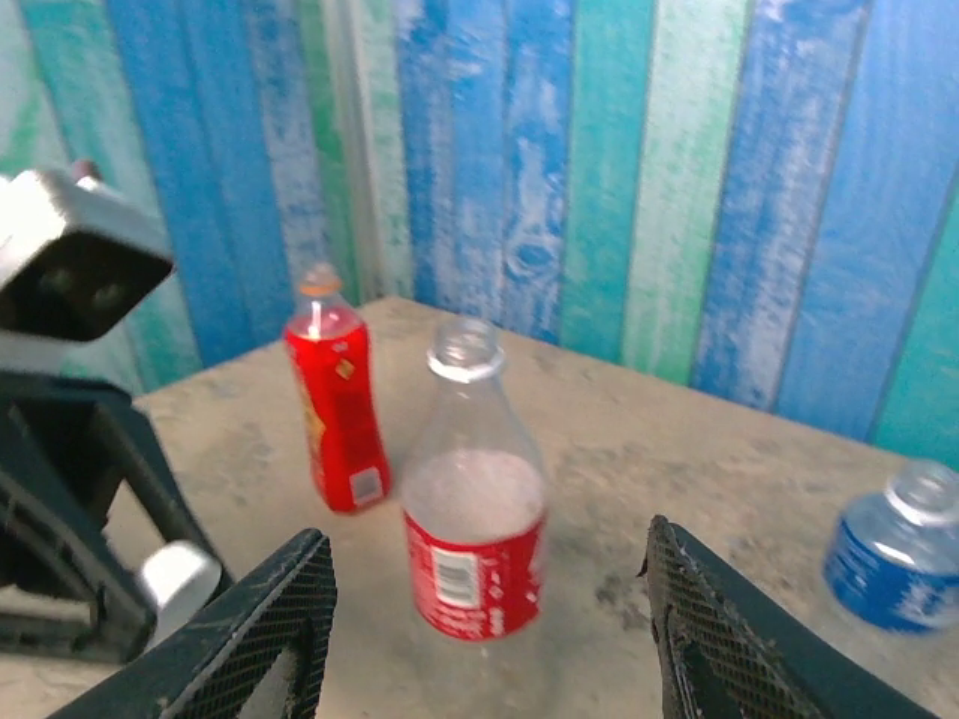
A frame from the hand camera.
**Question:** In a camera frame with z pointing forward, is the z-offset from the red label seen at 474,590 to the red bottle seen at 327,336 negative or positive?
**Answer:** positive

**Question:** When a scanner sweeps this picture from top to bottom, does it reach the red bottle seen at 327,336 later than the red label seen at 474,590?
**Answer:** no

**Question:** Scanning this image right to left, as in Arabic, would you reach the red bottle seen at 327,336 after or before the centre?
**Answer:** after

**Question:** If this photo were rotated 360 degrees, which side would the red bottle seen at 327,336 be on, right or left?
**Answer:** left

